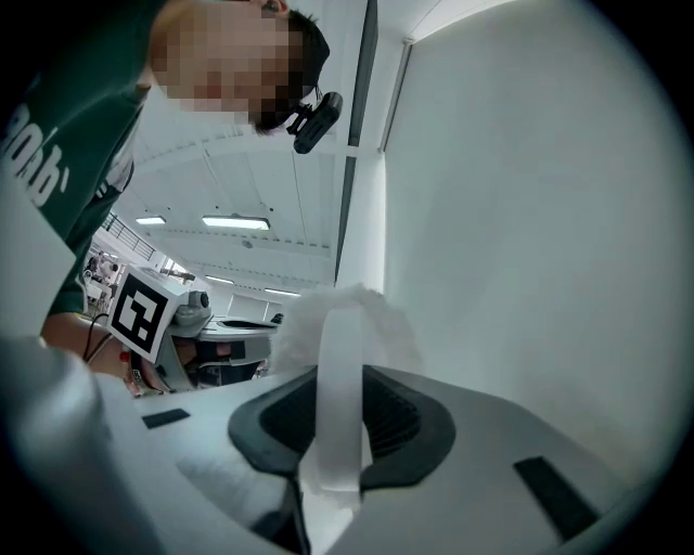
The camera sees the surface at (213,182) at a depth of 1.7 m.
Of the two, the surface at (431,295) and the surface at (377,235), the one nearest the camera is the surface at (431,295).
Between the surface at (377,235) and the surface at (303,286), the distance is 4.2 m.
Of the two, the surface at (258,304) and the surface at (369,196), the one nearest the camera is the surface at (369,196).
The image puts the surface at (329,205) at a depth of 2.0 m.
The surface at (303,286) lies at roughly 4.6 m from the camera.
